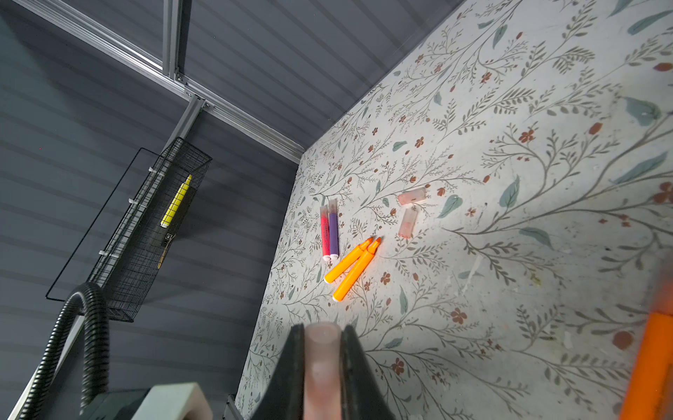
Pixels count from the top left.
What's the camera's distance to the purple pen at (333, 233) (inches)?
18.1 in
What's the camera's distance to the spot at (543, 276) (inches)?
7.4 in
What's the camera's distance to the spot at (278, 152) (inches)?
34.4 in
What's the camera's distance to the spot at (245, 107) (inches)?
31.0 in
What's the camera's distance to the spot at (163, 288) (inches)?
23.4 in
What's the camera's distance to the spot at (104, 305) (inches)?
5.0 in
